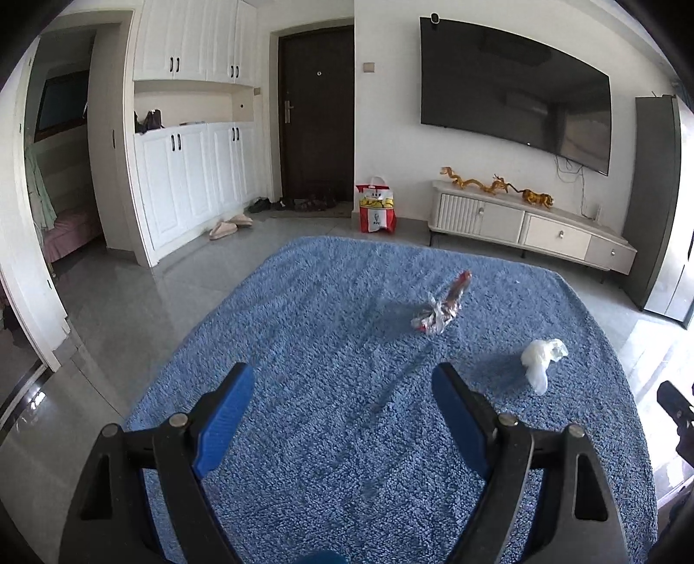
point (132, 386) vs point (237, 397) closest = point (237, 397)
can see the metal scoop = NO
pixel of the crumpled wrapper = (440, 309)
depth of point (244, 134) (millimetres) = 2123
